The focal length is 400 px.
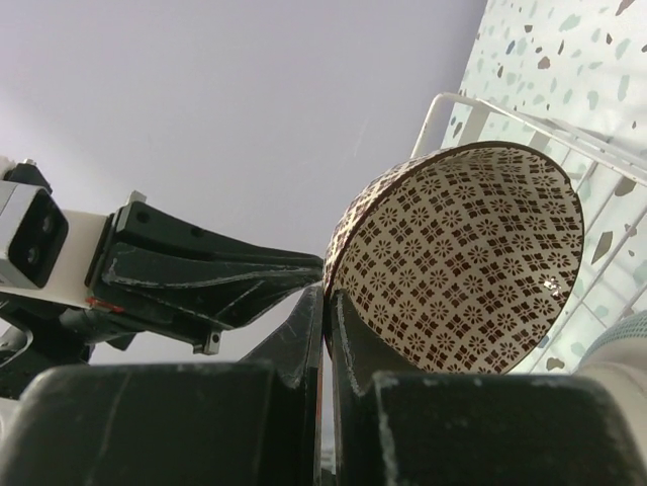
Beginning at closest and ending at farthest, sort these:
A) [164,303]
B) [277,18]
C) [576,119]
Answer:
[164,303] → [576,119] → [277,18]

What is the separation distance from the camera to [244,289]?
0.252m

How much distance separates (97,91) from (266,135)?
24.5 cm

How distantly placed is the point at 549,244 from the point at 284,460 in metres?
0.163

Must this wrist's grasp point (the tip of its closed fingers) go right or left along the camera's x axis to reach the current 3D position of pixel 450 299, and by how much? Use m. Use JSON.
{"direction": "right", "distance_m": 0.059}

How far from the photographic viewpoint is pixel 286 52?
1.841 feet

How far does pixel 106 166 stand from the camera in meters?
0.608

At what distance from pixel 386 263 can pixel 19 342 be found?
0.954 ft

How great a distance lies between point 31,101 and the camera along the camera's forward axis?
0.560 m

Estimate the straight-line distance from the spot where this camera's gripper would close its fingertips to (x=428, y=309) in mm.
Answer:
63

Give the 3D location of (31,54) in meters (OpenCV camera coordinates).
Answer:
(-0.407, -0.265, 0.534)

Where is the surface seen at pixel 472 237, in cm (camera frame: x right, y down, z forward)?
(6.5, -0.5, 18.3)

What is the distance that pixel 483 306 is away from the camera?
0.190 metres

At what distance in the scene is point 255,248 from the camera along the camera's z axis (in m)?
0.248

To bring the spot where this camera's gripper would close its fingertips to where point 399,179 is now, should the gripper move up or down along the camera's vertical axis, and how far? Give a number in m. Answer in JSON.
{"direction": "up", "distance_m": 0.041}

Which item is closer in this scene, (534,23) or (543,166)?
(543,166)

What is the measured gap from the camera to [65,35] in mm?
530

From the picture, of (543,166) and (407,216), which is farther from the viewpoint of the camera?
(407,216)

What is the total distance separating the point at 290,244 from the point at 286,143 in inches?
6.80

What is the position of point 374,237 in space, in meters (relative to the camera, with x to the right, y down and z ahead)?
(0.018, -0.005, 0.168)

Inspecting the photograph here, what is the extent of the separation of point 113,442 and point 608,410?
3.9 centimetres

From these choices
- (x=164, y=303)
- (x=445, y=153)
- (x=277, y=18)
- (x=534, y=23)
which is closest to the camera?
(x=445, y=153)

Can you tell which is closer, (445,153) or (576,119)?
(445,153)

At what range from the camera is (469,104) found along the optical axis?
10.72 inches

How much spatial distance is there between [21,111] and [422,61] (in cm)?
58.2

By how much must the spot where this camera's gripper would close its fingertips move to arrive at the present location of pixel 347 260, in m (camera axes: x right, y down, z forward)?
(0.008, -0.013, 0.014)

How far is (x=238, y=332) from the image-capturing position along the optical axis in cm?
75.1
